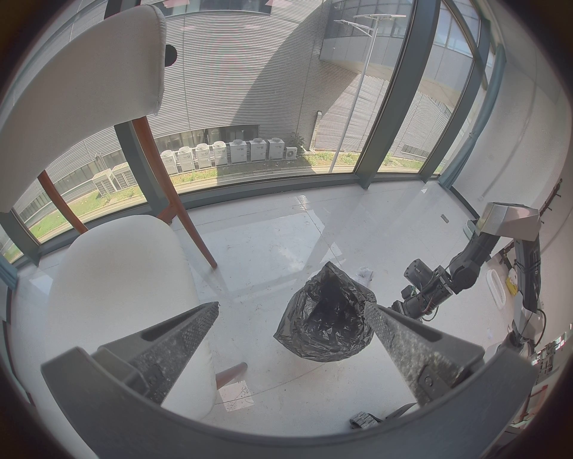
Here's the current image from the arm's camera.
Q1. What is the distance between the camera and point (303, 191)?
A1. 106.2cm

Q2. From where the camera stands, is point (382, 262) or point (269, 299) closer?
A2. point (269, 299)

Q3. Does the gap between the lens and point (333, 271) exceed 30cm?
A3. yes

Q4. I'm checking: point (247, 194) further than 40cm from the camera?
A4. yes

Q5. What distance separates point (343, 293) from the camera?
A5. 39.8cm

Q6. Compute the depth of point (426, 219) in camera coordinates.
A6. 119.2cm

Q7. need distance point (269, 299) to point (247, 194)
A7. 61.4cm

